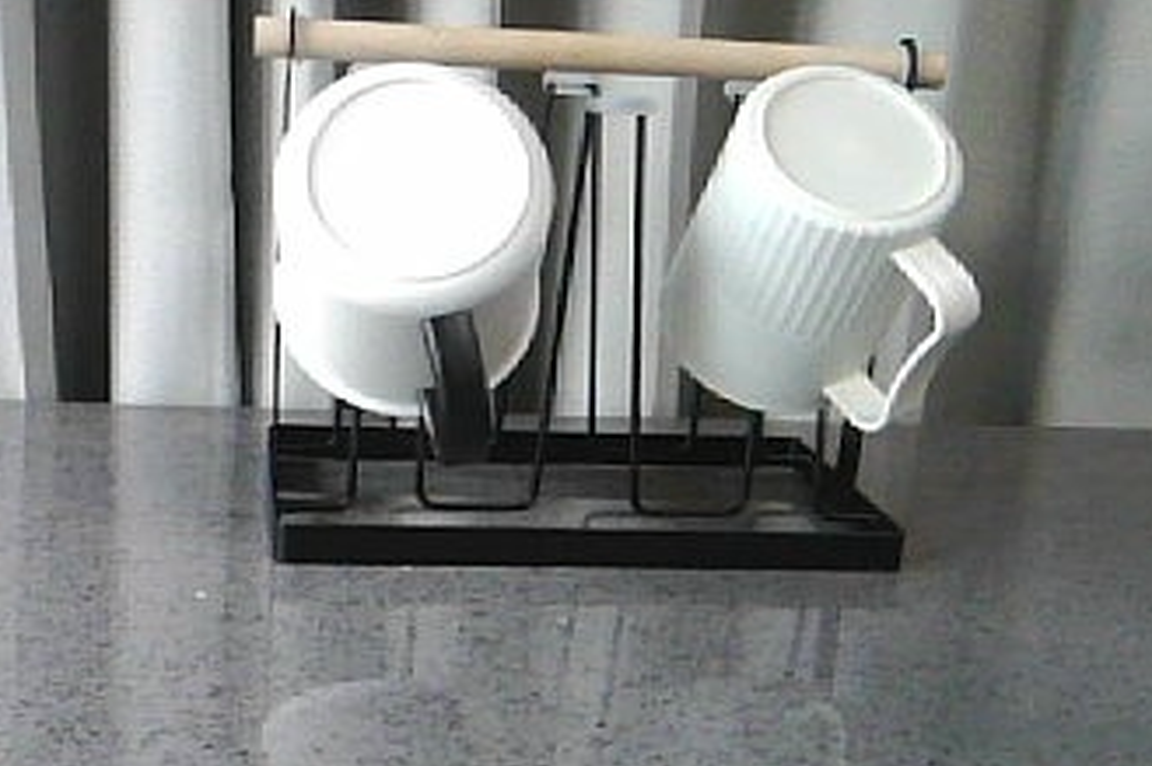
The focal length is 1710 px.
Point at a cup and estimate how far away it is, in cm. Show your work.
Position in the image: (807, 257)
Opposite edges: (767, 415), (910, 96)
Size in pixels = sqrt((910 - 767)**2 + (415 - 96)**2) = 350 px
Actual size ~ 11.9 cm
Distance = focal length * actual size / size in pixels = 1710 * 11.9 / 350 = 58.1 cm
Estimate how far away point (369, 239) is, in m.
0.518
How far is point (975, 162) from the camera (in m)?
0.817
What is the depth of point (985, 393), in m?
0.855
